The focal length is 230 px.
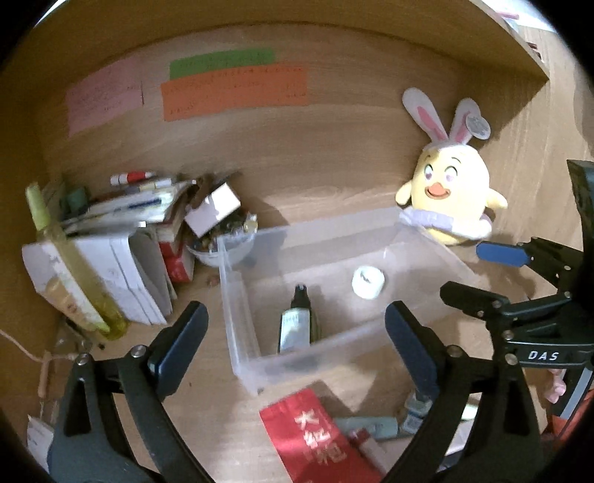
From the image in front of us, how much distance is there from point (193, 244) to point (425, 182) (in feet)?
1.20

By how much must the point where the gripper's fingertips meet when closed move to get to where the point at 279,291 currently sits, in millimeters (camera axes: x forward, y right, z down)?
(158, -22, 29)

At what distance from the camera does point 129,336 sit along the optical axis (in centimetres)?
21.5

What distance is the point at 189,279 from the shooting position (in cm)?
27.7

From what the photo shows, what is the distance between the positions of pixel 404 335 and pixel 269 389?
0.16 metres

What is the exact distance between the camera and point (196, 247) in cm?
27.2

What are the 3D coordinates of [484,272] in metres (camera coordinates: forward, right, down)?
(0.294, 0.324, 0.054)

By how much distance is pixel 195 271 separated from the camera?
12.36 inches

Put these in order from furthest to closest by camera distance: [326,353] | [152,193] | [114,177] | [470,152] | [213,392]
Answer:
[470,152] > [114,177] > [152,193] > [213,392] > [326,353]

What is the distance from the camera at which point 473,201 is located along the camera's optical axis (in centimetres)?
27.3

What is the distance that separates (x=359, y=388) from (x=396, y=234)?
0.23 meters

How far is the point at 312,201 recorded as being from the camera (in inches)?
15.14

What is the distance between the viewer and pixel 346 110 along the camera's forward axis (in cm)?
30.6

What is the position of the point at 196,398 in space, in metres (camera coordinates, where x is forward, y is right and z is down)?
(0.170, -0.100, 0.156)

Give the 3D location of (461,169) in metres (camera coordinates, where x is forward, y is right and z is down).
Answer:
(0.272, 0.254, -0.110)

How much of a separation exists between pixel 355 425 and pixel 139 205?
299 millimetres

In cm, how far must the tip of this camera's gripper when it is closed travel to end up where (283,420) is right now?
11.9

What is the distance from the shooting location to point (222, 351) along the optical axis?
0.22 m

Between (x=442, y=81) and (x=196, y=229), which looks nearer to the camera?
(x=196, y=229)

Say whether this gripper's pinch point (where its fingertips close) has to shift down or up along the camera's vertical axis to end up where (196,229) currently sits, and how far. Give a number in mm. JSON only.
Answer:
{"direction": "up", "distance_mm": 49}

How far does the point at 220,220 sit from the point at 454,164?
35.3 centimetres

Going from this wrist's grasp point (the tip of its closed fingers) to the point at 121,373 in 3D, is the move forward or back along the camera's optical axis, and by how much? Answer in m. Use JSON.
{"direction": "back", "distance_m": 0.082}

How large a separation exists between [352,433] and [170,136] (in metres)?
0.40

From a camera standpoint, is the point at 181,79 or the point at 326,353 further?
the point at 181,79

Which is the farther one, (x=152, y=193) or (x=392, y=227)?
(x=392, y=227)

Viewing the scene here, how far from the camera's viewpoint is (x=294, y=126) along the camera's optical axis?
30.5 cm

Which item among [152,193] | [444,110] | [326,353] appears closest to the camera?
[326,353]
